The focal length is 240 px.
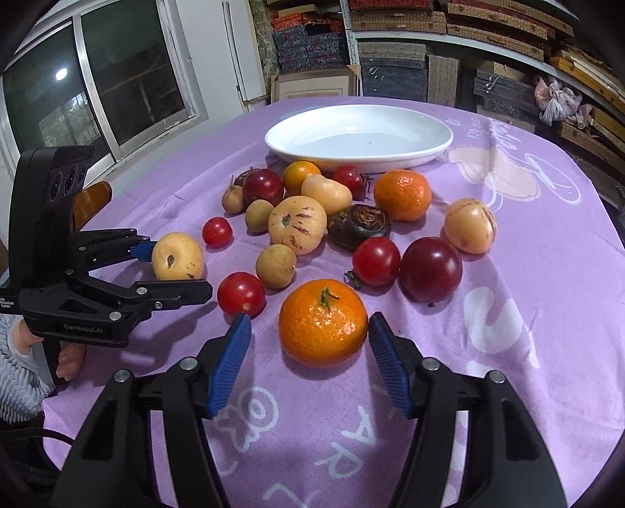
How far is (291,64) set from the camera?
1305 millimetres

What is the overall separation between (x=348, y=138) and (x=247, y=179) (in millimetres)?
190

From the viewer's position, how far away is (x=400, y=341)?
86 mm

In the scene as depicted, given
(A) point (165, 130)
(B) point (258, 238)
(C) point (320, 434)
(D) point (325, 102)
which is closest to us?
(C) point (320, 434)

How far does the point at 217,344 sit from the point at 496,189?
1.005 ft

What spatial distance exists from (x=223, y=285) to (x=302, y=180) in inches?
4.95

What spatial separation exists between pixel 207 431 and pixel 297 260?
0.138 metres

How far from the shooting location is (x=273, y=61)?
4.309ft

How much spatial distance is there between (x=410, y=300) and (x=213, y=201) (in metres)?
0.237

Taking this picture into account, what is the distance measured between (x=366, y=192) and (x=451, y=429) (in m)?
0.208

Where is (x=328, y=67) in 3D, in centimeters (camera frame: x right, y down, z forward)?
(12.8, -124.1, 120.2)

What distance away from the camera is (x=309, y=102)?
24.29 inches

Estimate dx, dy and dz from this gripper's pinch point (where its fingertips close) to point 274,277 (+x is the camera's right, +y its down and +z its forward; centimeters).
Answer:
(-2.5, -2.3, 3.2)

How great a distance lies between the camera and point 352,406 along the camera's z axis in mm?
107

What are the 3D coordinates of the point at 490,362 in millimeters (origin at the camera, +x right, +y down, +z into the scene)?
(109, 63, 103)

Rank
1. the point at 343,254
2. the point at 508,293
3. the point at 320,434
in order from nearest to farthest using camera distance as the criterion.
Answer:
the point at 320,434 → the point at 508,293 → the point at 343,254

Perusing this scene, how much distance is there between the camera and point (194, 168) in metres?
0.376

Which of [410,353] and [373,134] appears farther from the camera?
[373,134]

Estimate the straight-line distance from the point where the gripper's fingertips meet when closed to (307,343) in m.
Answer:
0.021

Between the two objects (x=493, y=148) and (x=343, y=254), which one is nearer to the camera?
(x=343, y=254)

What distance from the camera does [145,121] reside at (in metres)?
1.006

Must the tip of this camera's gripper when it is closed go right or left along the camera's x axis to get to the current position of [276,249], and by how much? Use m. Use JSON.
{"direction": "left", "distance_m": 0.023}

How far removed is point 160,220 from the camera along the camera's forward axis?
0.264 metres

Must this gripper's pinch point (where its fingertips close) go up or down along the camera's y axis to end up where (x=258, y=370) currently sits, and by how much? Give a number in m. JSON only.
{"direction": "down", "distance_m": 0.031}

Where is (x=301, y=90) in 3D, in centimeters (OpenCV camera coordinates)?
(-4.5, -107.2, 127.6)

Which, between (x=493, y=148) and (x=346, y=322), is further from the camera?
(x=493, y=148)

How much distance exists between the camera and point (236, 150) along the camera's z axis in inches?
15.41
